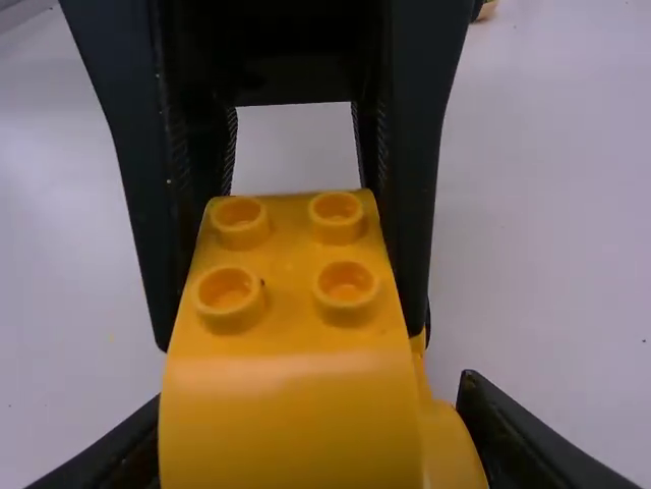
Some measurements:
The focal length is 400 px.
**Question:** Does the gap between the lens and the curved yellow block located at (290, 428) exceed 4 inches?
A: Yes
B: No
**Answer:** B

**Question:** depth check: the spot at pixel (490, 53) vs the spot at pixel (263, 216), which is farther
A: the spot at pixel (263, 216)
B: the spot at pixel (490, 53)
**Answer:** B

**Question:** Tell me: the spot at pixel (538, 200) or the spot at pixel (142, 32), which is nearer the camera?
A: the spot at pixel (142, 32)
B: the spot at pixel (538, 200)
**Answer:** A

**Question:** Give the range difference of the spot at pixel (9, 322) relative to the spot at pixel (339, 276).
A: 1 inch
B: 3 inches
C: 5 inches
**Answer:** B

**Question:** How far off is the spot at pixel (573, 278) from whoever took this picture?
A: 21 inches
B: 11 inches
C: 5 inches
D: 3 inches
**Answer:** C

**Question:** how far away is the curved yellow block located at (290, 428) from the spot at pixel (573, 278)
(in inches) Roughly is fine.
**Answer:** 5 inches

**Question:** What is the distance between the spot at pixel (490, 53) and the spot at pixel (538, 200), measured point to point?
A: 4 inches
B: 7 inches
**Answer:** B

